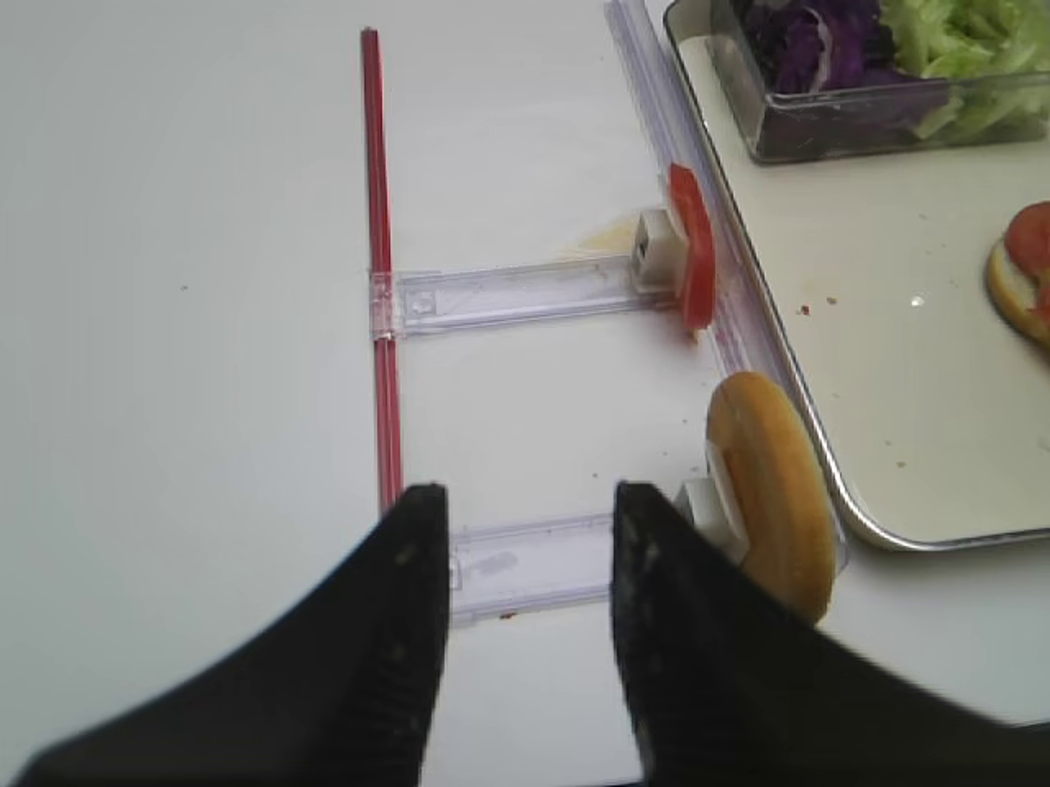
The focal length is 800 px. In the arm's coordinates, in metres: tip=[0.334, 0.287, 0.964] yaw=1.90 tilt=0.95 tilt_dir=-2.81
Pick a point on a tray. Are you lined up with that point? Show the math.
Tray: at (924, 394)
Where the gripper would land, going straight down: (525, 739)
Offset right in the picture ≈ 0.177 m
Offset up in the picture ≈ 0.137 m
Picture right, in the arm's axes = (cos(yaw), sin(yaw)) = (cos(1.90), sin(1.90)) = (-0.323, 0.946)
Picture up, in the arm's axes = (-sin(yaw), cos(yaw)) = (-0.946, -0.323)
Move = offset right · picture right + offset up · picture up = 0.177 · (-0.323, 0.946) + 0.137 · (-0.946, -0.323) = (-0.187, 0.123) m
Target = tip + move = (0.334, 0.287) + (-0.187, 0.123) = (0.147, 0.410) m
Distance to move = √((-0.187)² + 0.123²) = 0.224 m
Lined up (within 0.02 m)? 0.224 ≥ 0.02, so no
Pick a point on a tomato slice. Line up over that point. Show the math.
Tomato slice: at (698, 287)
Where the gripper would land, going straight down: (525, 739)
Offset right in the picture ≈ 0.076 m
Offset up in the picture ≈ 0.173 m
Picture right, in the arm's axes = (cos(yaw), sin(yaw)) = (cos(1.90), sin(1.90)) = (-0.323, 0.946)
Picture up, in the arm's axes = (-sin(yaw), cos(yaw)) = (-0.946, -0.323)
Move = offset right · picture right + offset up · picture up = 0.076 · (-0.323, 0.946) + 0.173 · (-0.946, -0.323) = (-0.188, 0.016) m
Target = tip + move = (0.334, 0.287) + (-0.188, 0.016) = (0.146, 0.303) m
Distance to move = √((-0.188)² + 0.016²) = 0.189 m
Lined up before moving (within 0.02 m)? 0.189 ≥ 0.02, so no
